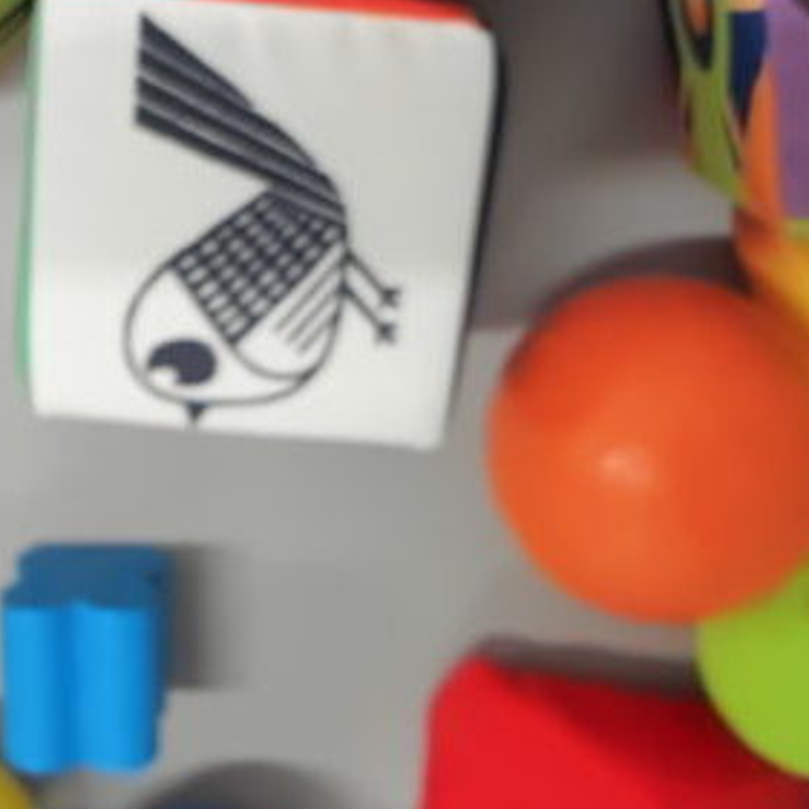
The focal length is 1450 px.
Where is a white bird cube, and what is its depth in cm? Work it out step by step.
Pixel: (263, 145)
Edges: (33, 180), (479, 234)
Size in pixels = √((479 - 33)² + (234 - 180)²) = 449 px
Physical size ≈ 7.8 cm
Depth = focal length · physical size / size in pixels = 1450 · 7.8 / 449 = 25.2 cm
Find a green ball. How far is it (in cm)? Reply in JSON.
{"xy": [798, 663], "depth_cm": 30.5}
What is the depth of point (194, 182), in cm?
25.2
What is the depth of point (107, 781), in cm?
37.3
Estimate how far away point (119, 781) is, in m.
0.373
